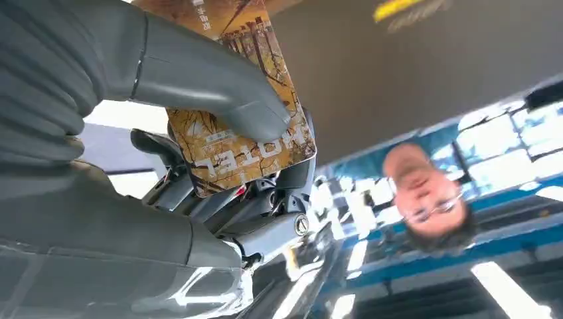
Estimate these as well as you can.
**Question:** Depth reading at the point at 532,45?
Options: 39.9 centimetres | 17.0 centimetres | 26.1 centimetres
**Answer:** 26.1 centimetres

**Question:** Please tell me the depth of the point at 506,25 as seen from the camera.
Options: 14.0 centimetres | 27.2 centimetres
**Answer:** 27.2 centimetres

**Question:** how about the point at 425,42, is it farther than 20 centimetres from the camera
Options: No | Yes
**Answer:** Yes

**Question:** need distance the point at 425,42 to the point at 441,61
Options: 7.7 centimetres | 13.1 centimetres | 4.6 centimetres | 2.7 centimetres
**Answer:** 2.7 centimetres

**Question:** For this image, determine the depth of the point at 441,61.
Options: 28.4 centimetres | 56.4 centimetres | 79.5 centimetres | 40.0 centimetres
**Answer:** 28.4 centimetres

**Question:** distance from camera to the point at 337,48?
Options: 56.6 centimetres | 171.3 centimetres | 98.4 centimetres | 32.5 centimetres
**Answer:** 32.5 centimetres

